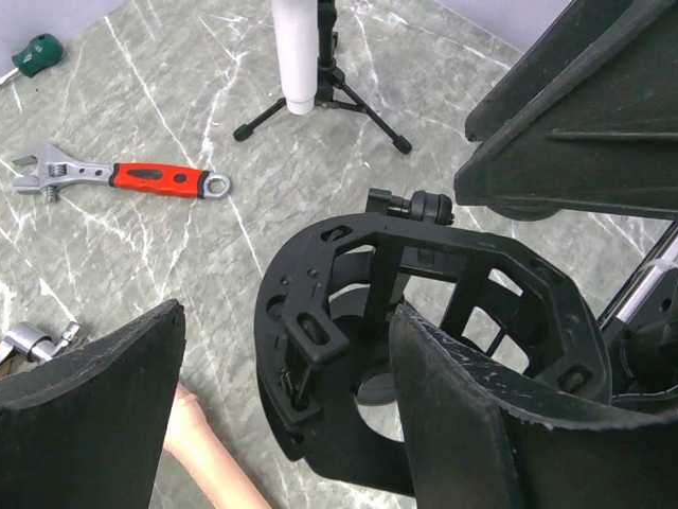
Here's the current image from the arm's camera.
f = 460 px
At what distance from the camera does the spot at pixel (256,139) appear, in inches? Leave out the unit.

20.9

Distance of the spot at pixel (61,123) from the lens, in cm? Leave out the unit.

53.2

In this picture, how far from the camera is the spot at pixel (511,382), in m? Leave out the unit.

0.087

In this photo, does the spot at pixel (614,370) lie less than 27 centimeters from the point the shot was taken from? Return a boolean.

false

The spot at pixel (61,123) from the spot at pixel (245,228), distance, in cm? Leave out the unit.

27.6

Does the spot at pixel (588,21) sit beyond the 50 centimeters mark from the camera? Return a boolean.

false

